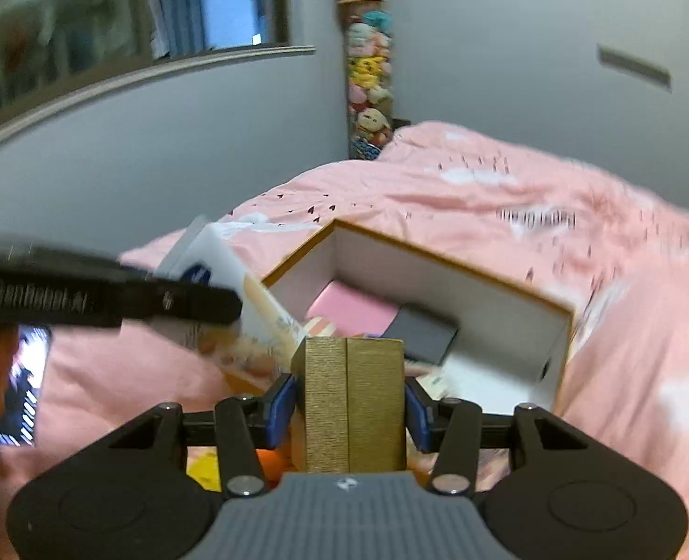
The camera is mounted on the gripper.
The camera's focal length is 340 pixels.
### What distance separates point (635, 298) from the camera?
Point (635, 298) sits about 0.305 meters away.

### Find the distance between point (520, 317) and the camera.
0.344 meters or so.

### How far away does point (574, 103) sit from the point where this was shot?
It's roughly 1.335 meters from the lens.

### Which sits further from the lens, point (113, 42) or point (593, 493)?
The farther one is point (113, 42).

